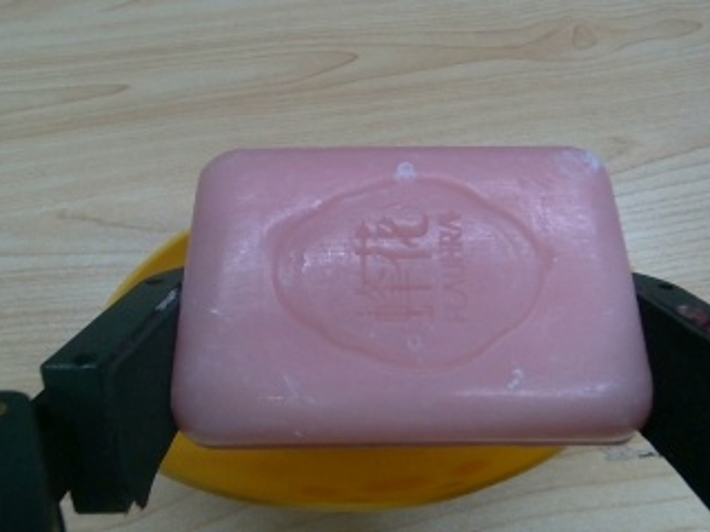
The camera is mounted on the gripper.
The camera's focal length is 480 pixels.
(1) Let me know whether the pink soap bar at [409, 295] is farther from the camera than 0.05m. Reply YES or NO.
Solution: YES
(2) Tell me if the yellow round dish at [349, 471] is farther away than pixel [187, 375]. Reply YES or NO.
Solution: YES
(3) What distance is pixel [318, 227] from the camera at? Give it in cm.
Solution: about 8.0cm
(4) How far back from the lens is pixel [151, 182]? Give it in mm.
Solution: about 185mm
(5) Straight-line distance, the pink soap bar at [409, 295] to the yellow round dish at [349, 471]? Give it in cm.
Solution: about 4.7cm
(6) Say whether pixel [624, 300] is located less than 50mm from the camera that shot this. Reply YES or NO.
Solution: NO
